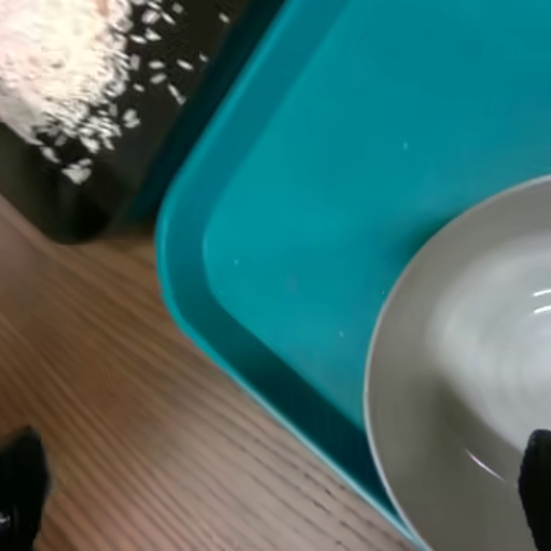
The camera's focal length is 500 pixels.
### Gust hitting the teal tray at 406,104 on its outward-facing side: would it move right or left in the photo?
left

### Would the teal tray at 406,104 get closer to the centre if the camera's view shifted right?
yes

